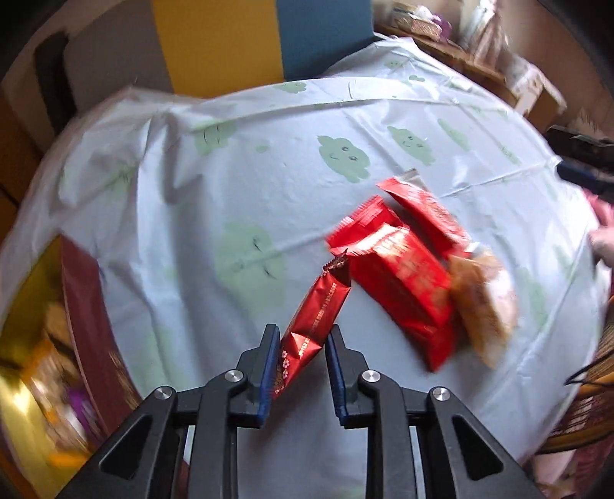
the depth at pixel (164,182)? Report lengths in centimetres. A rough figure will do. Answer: 19
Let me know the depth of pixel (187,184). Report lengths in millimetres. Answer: 181
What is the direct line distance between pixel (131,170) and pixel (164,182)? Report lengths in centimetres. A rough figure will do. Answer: 6
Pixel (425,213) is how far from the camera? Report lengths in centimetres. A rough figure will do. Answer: 16
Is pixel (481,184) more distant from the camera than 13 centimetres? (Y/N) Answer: Y.
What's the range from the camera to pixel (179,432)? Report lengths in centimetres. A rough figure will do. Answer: 6
